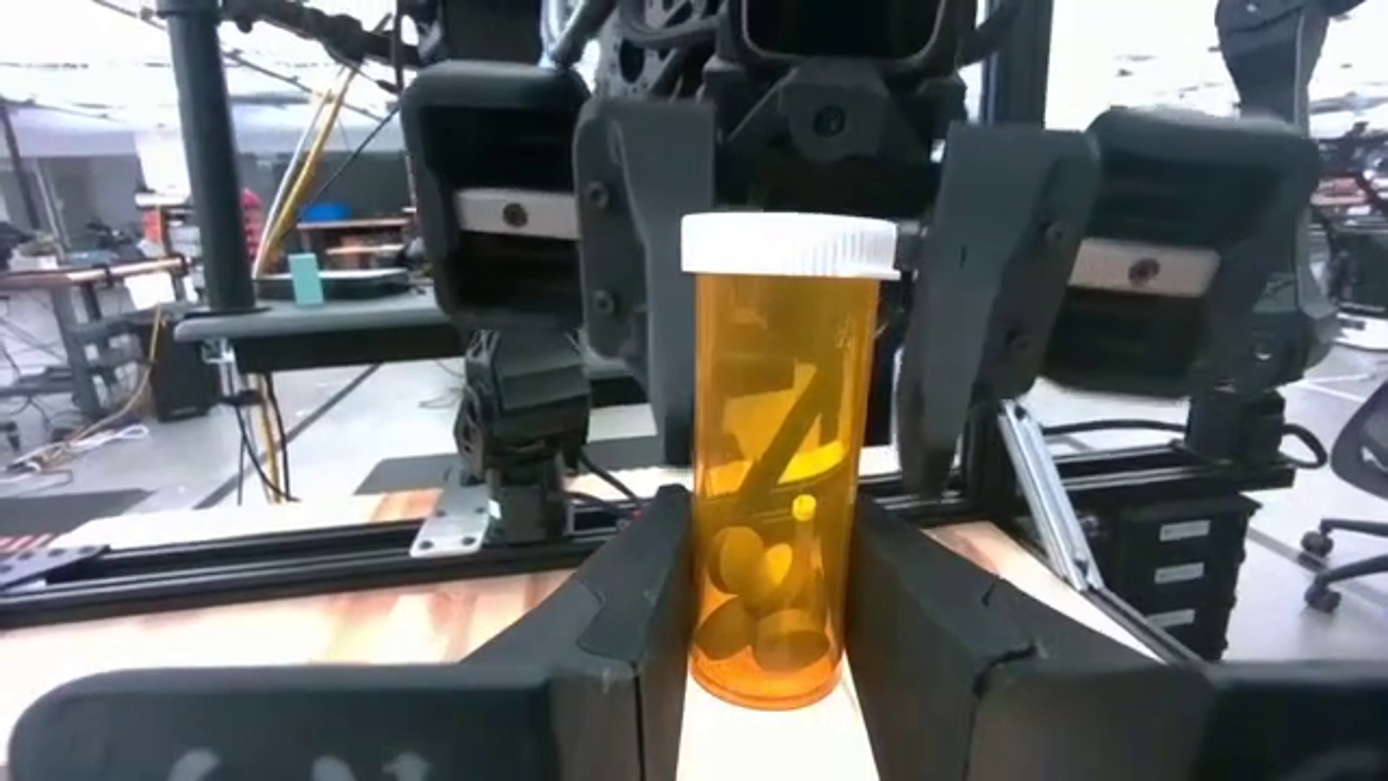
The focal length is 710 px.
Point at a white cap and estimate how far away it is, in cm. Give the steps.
Location: (734, 241)
Opposite edges: (681, 241), (893, 247)
Apparent size = √((893 − 681)² + (247 − 241)²) = 212 px
True size ≈ 2.5 cm
Distance from the camera = focal length × true size / apparent size = 710 × 2.5 / 212 = 8.4 cm
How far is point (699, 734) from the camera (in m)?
0.35
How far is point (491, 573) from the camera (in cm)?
50.3
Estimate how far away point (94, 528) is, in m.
0.57
